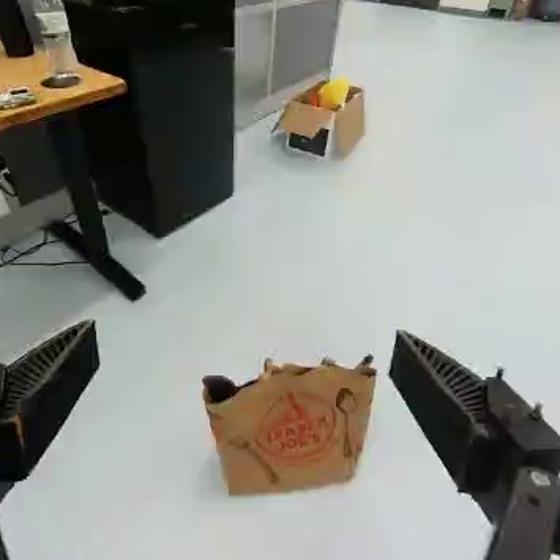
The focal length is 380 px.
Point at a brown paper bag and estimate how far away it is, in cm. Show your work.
Position in the image: (289, 429)
Edges: (211, 430), (368, 418)
Size in the image = sqrt((368 - 211)**2 + (430 - 418)**2) = 157 px
True size ~ 34.2 cm
Depth = focal length * true size / size in the image = 380 * 34.2 / 157 = 82.8 cm
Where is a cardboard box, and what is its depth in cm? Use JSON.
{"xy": [325, 133], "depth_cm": 197.4}
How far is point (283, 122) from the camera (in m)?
2.014
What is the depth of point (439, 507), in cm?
84.9
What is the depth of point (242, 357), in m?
1.140
